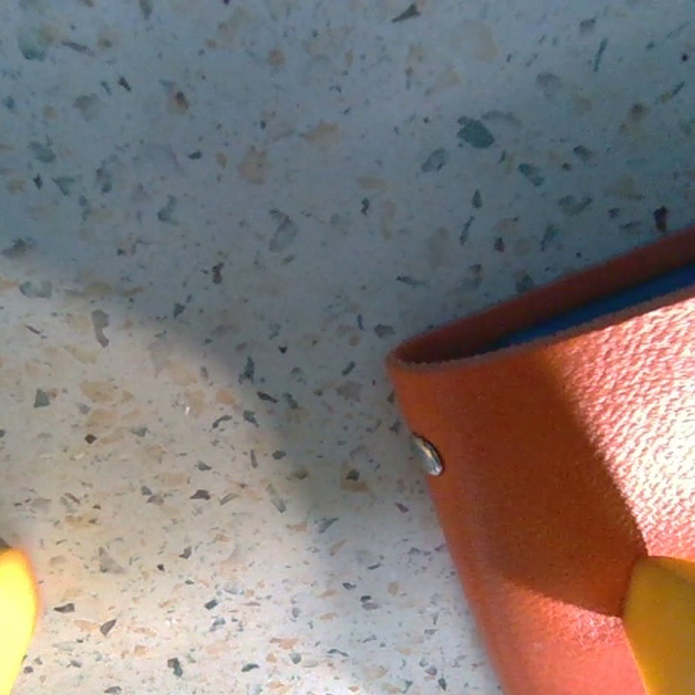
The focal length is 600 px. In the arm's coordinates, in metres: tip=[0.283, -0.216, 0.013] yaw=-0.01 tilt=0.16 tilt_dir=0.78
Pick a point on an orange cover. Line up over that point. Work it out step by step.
Orange cover: pixel (614, 440)
Going straight down, the gripper lands at: (321, 565)
Gap right in the picture: about 0.038 m
Gap up in the picture: about 0.028 m
Picture right, in the arm's axes = (cos(yaw), sin(yaw)) = (cos(-0.01), sin(-0.01)) = (1.000, -0.010)
Picture up, in the arm's axes = (-sin(yaw), cos(yaw)) = (0.010, 1.000)
Move = gap right * picture right + gap up * picture up = 0.038 * (1.000, -0.010) + 0.028 * (0.010, 1.000) = (0.038, 0.028) m
Goal = tip + move = (0.283, -0.216) + (0.038, 0.028) = (0.321, -0.188) m
Length of the move = sqrt(0.038^2 + 0.028^2) = 0.047 m
Already lined up (within 0.02 m)? 0.047 >= 0.02, so no
